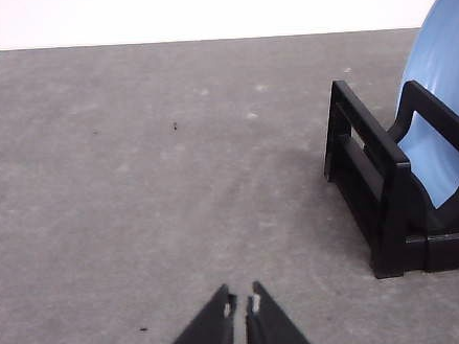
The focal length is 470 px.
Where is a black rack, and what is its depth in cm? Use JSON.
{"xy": [411, 234], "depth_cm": 28.5}
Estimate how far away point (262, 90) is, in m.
0.535
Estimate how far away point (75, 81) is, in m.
0.584
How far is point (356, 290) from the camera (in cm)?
27.8
